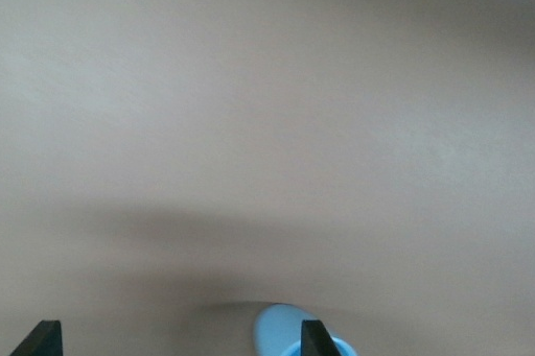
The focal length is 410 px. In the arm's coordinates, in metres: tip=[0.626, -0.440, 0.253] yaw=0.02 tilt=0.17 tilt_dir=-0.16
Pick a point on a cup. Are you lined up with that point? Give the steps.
Cup: pixel (288, 355)
Where the gripper would land: (157, 210)
Error right in the image ~ 0.099 m
Error up in the image ~ -0.106 m
Image right, in the arm's axes = (cos(yaw), sin(yaw)) = (cos(0.02), sin(0.02)) = (1.000, 0.020)
Image up, in the arm's axes = (-sin(yaw), cos(yaw)) = (-0.020, 1.000)
Move = error right * image right + error up * image up = 0.099 * (1.000, 0.020) + (-0.106) * (-0.020, 1.000) = (0.101, -0.104) m
Goal = tip + move = (0.626, -0.440) + (0.101, -0.104) = (0.727, -0.544) m
Length of the move = sqrt(0.101**2 + (-0.104)**2) = 0.145 m
Lined up (within 0.02 m)? 0.145 >= 0.02, so no
